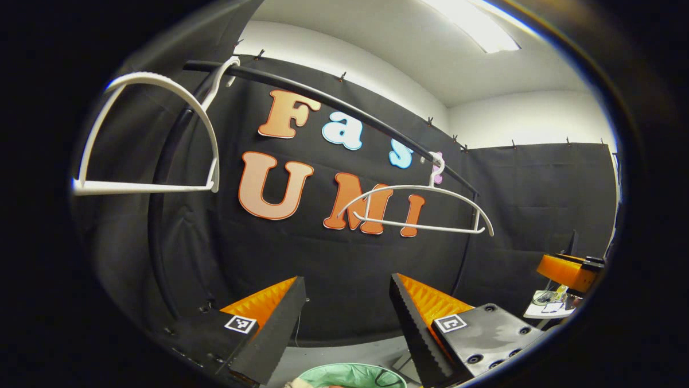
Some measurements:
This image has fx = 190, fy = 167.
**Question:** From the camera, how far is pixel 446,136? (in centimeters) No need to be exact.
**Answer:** 150 cm.

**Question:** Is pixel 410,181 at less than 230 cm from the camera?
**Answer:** Yes.

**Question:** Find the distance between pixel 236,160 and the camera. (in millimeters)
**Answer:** 733 mm.

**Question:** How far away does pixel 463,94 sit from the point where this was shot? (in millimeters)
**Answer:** 2299 mm.

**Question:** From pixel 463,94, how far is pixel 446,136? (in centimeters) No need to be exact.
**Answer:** 197 cm.

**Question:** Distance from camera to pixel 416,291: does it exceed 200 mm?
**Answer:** No.

